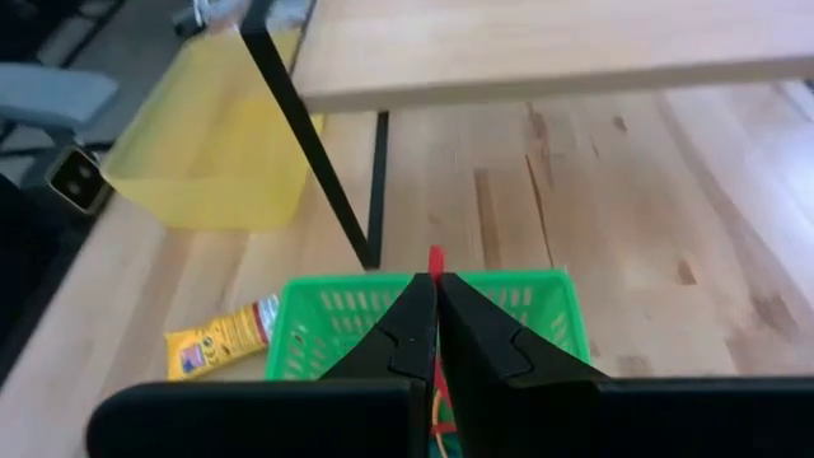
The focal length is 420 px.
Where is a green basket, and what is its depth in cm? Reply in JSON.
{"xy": [332, 305], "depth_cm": 23.9}
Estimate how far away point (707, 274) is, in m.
0.263
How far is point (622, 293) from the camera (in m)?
0.262
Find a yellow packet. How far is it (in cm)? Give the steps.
Location: (205, 347)
Opposite edges: (215, 318), (231, 361)
Size in pixels = sqrt((231 - 215)**2 + (361 - 318)**2) = 46 px
True size ~ 2.8 cm
Depth = focal length * true size / size in pixels = 420 * 2.8 / 46 = 25.6 cm
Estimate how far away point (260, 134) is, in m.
0.392
